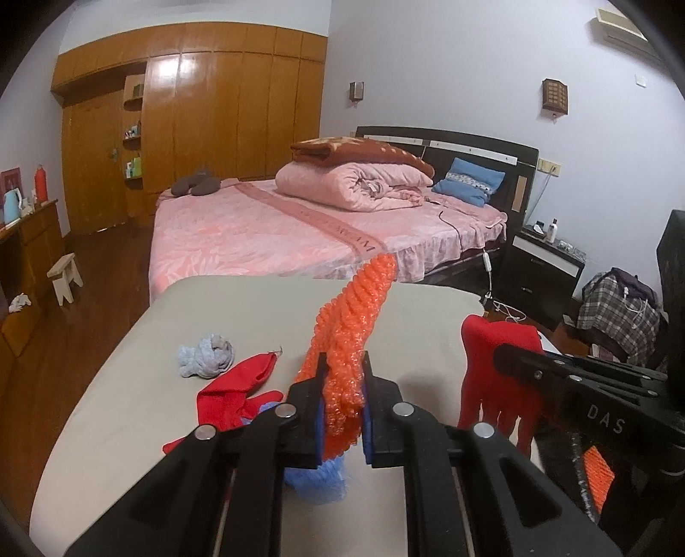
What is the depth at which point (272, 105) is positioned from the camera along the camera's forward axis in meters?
2.505

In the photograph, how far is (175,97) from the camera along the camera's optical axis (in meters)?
1.785

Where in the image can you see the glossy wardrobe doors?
[189,73]

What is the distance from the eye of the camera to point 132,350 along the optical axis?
27.1 cm

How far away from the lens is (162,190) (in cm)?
225.7

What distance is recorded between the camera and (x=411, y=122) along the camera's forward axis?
1962 millimetres

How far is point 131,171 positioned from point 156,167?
343 millimetres

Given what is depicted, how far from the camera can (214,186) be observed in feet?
4.854

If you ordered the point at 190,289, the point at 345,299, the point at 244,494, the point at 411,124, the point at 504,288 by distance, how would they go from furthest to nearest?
1. the point at 411,124
2. the point at 504,288
3. the point at 190,289
4. the point at 345,299
5. the point at 244,494

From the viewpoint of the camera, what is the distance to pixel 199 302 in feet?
1.251

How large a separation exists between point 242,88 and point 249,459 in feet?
11.089

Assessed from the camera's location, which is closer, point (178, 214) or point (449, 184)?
point (178, 214)

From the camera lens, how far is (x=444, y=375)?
297mm

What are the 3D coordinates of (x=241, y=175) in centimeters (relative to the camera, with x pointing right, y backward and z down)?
(-121.5, -276.1, -138.9)

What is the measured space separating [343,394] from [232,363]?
0.800 feet

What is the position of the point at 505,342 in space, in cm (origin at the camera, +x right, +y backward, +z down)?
(11.7, -16.0, 3.6)

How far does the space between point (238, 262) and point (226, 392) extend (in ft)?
1.562

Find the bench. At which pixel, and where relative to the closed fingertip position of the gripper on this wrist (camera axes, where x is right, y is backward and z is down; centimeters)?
(141, 343), offset (-28.4, -15.6, 3.8)

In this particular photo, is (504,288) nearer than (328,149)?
No
